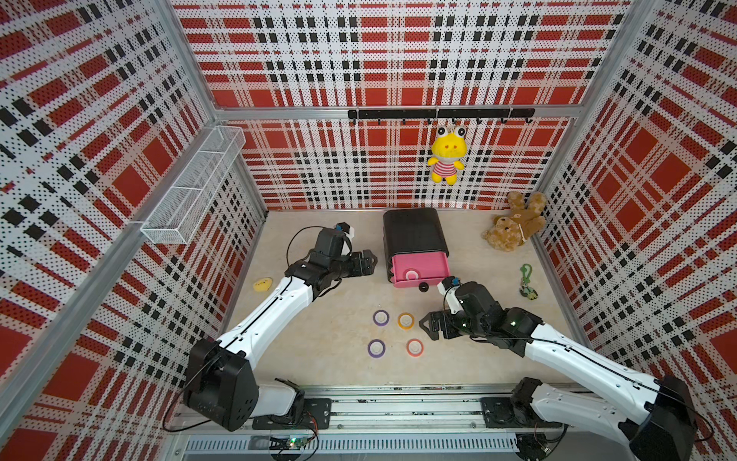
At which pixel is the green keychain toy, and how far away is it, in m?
(527, 268), 1.050 m
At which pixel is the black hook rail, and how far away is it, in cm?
(354, 115), 90.3 cm
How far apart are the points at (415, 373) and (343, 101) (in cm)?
86.8
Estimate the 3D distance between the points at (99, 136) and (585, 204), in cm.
129.9
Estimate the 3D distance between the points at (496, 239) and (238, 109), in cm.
100.4
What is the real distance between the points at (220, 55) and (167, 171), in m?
0.366
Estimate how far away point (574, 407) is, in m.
0.553
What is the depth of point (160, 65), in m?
0.721
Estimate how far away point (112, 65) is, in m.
0.591
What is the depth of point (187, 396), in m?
0.432
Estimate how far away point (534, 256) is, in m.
1.094
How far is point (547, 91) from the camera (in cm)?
88.8
